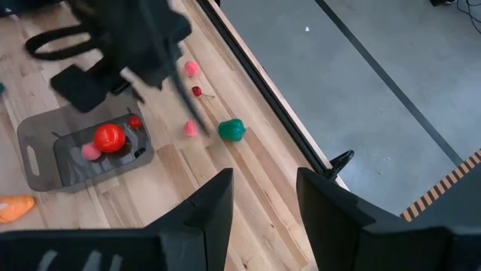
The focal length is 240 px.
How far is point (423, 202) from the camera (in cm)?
147.3
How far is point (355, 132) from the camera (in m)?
1.601
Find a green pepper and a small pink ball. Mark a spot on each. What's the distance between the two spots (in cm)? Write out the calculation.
Green pepper: pixel (233, 130), depth ≈ 50.9 cm
Small pink ball: pixel (91, 153), depth ≈ 46.2 cm
Gap across the image ≈ 27.3 cm
Depth gap = 50.9 - 46.2 = 4.7 cm
Total distance = √(gap across the image² + depth gap²) = √(27.3² + 4.7²) = 27.7 cm
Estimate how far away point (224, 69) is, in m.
0.608
